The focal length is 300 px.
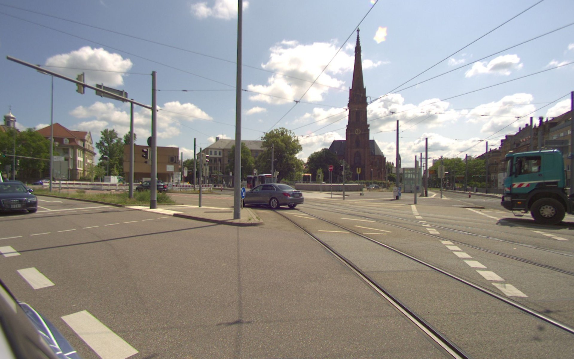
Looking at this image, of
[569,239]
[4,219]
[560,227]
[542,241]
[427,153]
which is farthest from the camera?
[427,153]

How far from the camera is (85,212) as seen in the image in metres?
15.2

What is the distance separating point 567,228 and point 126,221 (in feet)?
53.5

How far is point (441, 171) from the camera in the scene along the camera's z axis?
3440 centimetres

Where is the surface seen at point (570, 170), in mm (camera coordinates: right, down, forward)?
(10688, -299, 11086)

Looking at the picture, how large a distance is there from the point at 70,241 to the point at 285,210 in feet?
33.0

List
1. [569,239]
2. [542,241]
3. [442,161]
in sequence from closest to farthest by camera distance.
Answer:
[542,241] < [569,239] < [442,161]

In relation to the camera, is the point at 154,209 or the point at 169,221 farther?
the point at 154,209

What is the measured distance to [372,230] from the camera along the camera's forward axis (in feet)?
30.8

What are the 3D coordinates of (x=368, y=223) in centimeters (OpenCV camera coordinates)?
(318, 162, 1106)

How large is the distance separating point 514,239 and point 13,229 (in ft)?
50.2

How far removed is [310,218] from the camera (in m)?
12.6

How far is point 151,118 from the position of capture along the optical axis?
52.8 feet

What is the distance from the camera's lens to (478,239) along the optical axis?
7.86 metres

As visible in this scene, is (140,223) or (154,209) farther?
(154,209)

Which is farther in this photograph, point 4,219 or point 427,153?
point 427,153

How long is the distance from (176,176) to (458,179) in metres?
66.0

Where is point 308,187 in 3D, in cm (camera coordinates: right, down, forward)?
(528, 171, 6085)

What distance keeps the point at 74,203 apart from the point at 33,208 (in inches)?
288

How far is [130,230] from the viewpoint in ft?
31.5

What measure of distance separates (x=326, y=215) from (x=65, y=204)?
17517 mm

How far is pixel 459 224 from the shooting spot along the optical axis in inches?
438

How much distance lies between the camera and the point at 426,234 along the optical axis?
862cm
